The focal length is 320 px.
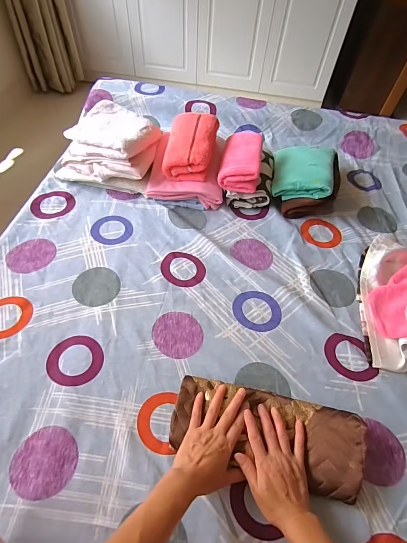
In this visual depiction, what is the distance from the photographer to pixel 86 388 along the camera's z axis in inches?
20.88

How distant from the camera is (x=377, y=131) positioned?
36.61 inches

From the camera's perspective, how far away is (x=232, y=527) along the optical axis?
1.433ft

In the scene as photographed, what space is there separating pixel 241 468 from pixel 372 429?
0.231 metres

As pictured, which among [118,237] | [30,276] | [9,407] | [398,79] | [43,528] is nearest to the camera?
[43,528]

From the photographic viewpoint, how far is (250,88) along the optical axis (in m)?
1.671

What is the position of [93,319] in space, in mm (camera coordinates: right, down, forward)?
(-208, 91, 602)

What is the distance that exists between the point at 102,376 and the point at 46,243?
33.7 cm

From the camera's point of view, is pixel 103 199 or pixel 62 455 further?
pixel 103 199

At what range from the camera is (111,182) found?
0.770m

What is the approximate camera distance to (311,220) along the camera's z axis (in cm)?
77.2

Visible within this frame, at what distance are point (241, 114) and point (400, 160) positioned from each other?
47.5 centimetres

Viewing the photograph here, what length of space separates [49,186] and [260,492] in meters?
0.777

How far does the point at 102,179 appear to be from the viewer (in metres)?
0.761

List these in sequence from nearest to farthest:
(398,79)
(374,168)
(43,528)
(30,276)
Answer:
1. (43,528)
2. (30,276)
3. (374,168)
4. (398,79)

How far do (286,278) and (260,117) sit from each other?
53.9cm

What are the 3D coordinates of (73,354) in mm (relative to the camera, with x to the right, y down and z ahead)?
(-229, 147, 561)

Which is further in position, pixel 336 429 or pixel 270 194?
pixel 270 194

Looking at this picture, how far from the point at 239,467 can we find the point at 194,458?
7.2 centimetres

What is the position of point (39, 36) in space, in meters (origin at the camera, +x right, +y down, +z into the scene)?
(-0.784, -1.123, 1.524)

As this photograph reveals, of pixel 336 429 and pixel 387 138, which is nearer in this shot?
pixel 336 429

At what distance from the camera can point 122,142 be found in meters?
0.692

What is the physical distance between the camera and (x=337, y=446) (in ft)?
1.546
